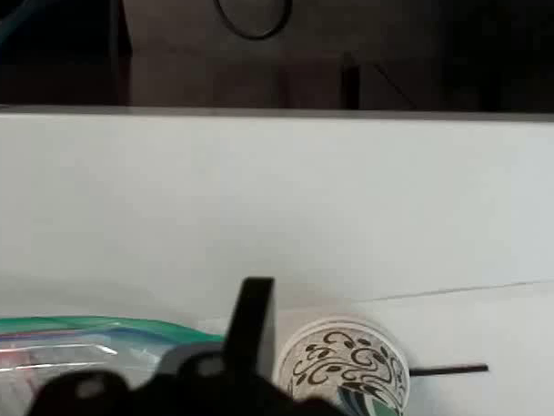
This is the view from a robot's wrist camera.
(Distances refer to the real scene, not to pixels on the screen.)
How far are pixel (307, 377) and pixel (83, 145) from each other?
0.193 m.
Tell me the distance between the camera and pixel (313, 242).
0.419 m.
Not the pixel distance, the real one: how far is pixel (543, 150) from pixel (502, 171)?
0.027 m.
